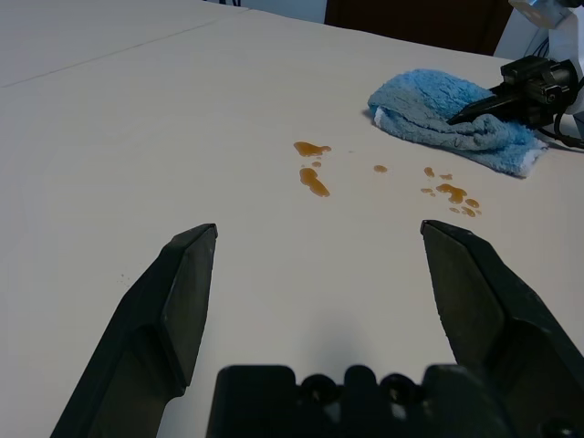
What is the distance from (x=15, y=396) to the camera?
0.15m

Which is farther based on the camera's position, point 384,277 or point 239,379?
point 384,277

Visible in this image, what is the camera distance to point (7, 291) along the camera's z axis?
0.609 feet

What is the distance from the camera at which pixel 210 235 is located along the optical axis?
0.12m

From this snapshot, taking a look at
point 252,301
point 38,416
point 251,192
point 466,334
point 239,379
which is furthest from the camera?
point 251,192

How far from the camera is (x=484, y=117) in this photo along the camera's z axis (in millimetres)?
359

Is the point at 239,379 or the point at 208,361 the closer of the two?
the point at 239,379

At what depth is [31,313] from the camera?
17.8 centimetres

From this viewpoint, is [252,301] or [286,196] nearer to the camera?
[252,301]

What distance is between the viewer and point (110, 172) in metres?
0.27

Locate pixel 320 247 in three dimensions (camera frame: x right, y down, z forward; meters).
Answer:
(0.019, 0.019, 0.240)

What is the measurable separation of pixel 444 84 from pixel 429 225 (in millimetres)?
334

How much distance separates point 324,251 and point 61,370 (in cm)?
15.4

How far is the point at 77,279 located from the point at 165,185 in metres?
0.10

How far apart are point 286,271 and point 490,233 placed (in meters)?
0.16

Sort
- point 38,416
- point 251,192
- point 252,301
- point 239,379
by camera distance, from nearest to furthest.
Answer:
point 239,379, point 38,416, point 252,301, point 251,192

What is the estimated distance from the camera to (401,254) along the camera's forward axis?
0.24 metres

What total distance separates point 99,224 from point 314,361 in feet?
0.53

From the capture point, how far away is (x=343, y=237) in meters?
0.25

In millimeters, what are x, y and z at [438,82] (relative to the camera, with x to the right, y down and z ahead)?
(161, -151, 396)

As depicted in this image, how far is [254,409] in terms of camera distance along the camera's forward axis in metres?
0.06

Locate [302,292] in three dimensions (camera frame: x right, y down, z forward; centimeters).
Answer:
(0.6, 4.2, 21.0)

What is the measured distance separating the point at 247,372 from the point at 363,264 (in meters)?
0.18
